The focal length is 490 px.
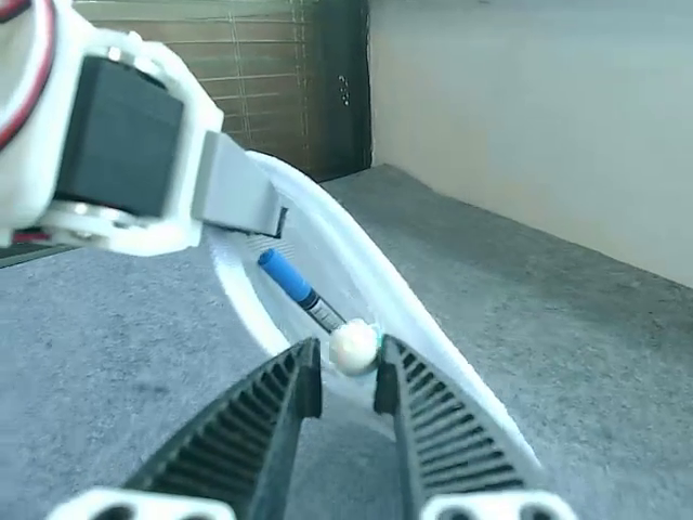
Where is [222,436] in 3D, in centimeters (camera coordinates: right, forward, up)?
(-2.5, 9.1, -3.2)

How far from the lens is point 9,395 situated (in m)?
0.33

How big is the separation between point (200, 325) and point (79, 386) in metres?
0.09

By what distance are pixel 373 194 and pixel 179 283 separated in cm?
26.4

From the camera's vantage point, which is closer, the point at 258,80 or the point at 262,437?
the point at 262,437

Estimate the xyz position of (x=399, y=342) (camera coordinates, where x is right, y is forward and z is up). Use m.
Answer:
(0.011, 0.130, -0.022)

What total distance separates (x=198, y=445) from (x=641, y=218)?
470 mm

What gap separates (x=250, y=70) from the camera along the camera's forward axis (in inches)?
27.02

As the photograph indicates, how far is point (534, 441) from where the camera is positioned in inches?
11.27

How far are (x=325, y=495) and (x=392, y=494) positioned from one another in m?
0.04

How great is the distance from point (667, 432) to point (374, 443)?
173 millimetres

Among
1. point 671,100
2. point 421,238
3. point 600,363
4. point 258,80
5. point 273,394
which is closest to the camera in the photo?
point 273,394

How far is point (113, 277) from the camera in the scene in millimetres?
463

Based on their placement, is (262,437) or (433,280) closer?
(262,437)

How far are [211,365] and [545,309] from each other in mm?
263

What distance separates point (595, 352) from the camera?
349 millimetres

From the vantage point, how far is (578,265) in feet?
1.47

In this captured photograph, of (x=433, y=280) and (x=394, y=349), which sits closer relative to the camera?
(x=394, y=349)

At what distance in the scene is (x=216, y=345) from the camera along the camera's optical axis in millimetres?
372

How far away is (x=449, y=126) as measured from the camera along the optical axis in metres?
0.62

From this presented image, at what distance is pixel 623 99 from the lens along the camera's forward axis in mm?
437

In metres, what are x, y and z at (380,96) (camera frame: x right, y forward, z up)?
(0.031, 0.719, 0.241)

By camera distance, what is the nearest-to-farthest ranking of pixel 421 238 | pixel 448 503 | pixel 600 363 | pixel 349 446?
pixel 448 503 → pixel 349 446 → pixel 600 363 → pixel 421 238
